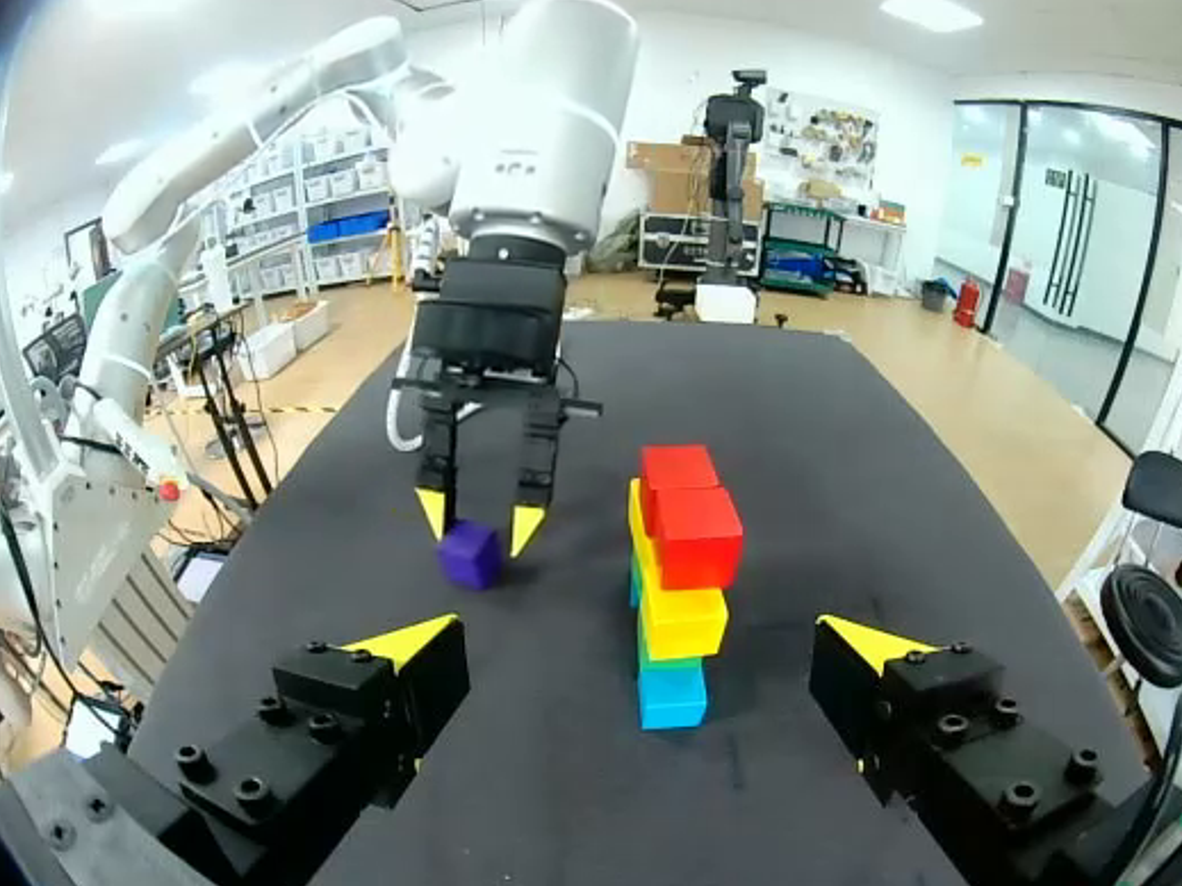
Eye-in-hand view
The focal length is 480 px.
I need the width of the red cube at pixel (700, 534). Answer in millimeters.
~33 millimeters
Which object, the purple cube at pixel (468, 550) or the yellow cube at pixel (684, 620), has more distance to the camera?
the purple cube
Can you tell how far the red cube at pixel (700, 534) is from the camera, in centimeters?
~17.9 centimeters
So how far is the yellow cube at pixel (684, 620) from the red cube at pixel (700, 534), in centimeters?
~3.6 centimeters
